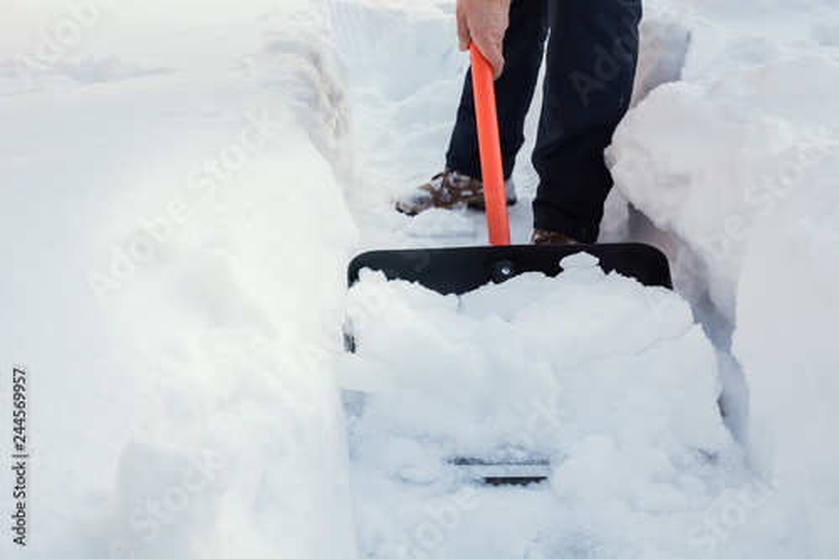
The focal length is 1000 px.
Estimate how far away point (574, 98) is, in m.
1.607
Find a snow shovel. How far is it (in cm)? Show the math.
Location: (500, 257)
Opposite edges: (474, 46), (521, 482)
Size in the image = √((521 − 474)² + (482 − 46)²) = 439 px
Physical size ≈ 65.0 cm
Distance from the camera = focal length × physical size ÷ size in the image = 1000 × 65.0 ÷ 439 = 148.1 cm
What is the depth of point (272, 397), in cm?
103.0
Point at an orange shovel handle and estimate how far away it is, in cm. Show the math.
Location: (490, 150)
Opposite edges: (474, 44), (500, 244)
Size in the image = √((500 − 474)² + (244 − 44)²) = 202 px
Physical size ≈ 31.8 cm
Distance from the camera = focal length × physical size ÷ size in the image = 1000 × 31.8 ÷ 202 = 157.4 cm
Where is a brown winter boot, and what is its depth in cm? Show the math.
Location: (448, 193)
Opposite edges: (396, 200), (514, 187)
Size in the image = √((514 − 396)² + (200 − 187)²) = 119 px
Physical size ≈ 22.7 cm
Distance from the camera = focal length × physical size ÷ size in the image = 1000 × 22.7 ÷ 119 = 190.8 cm
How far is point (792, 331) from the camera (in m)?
1.132
